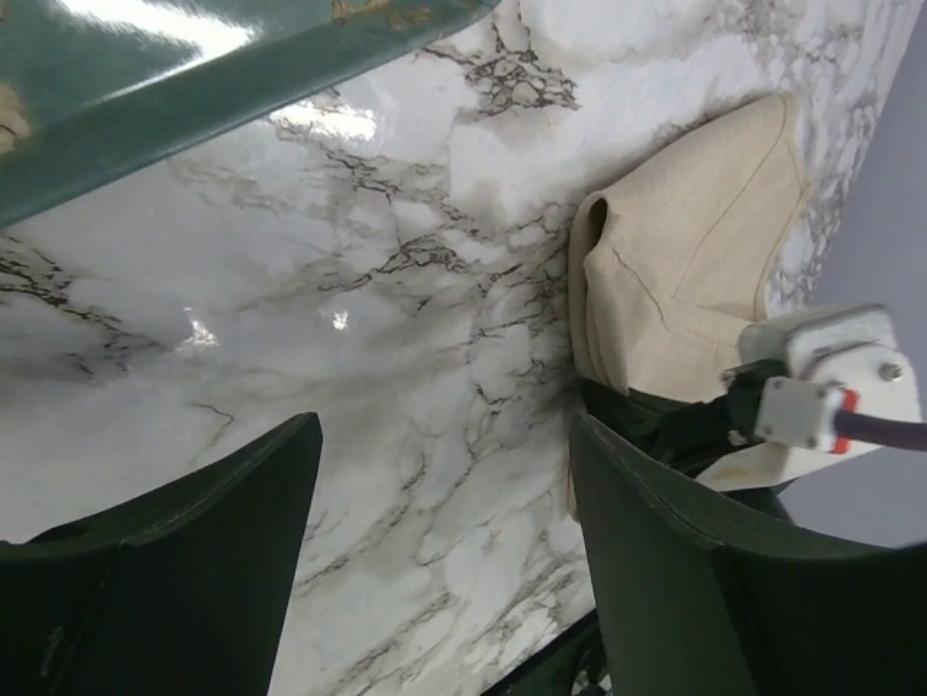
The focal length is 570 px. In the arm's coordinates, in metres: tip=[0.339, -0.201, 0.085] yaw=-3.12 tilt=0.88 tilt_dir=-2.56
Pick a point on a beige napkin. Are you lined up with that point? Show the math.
Beige napkin: pixel (674, 247)
Where the gripper would land if it went straight down: (302, 347)
Gap right in the picture ~ 0.247 m
Gap up in the picture ~ -0.011 m (measured parallel to the ground, though from here the point appears above the landing spot)
Picture right, in the arm's axes = (cos(yaw), sin(yaw)) = (cos(-3.12), sin(-3.12)) = (-1.000, -0.022)
Picture up, in the arm's axes = (-sin(yaw), cos(yaw)) = (0.022, -1.000)
Move = gap right * picture right + gap up * picture up = 0.247 * (-1.000, -0.022) + (-0.011) * (0.022, -1.000) = (-0.247, 0.006) m
Target = tip + move = (0.339, -0.201) + (-0.247, 0.006) = (0.092, -0.195) m
Length of the move = sqrt((-0.247)**2 + 0.006**2) = 0.247 m
Lined up (within 0.02 m)? 0.247 >= 0.02, so no
